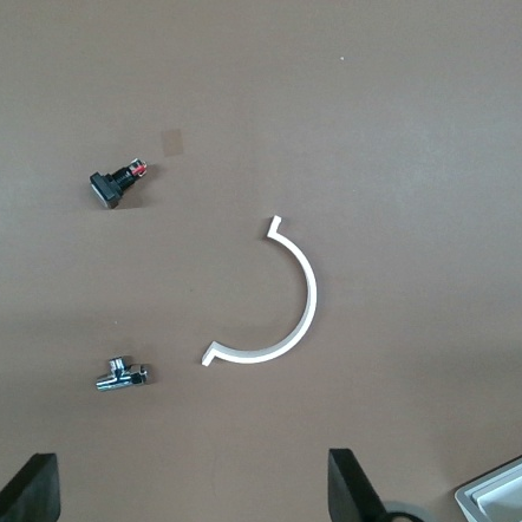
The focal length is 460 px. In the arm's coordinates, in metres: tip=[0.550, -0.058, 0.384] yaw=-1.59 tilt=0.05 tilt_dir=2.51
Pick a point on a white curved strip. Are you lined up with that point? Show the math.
White curved strip: at (216, 351)
Going straight down, the gripper lands at: (225, 297)
Offset right in the image ≈ -0.012 m
Offset up in the image ≈ -0.062 m
Image right, in the arm's axes = (cos(yaw), sin(yaw)) = (cos(-1.59), sin(-1.59)) = (-0.019, -1.000)
Image up, in the arm's axes = (-sin(yaw), cos(yaw)) = (1.000, -0.019)
Move = offset right × image right + offset up × image up = -0.012 × (-0.019, -1.000) + (-0.062) × (1.000, -0.019) = (-0.062, 0.013) m
New position = tip + move = (0.550, -0.058) + (-0.062, 0.013) = (0.488, -0.045) m
Distance to move = √((-0.062)² + 0.013²) = 0.063 m
Lined up (within 0.02 m)? 0.063 ≥ 0.02, so no
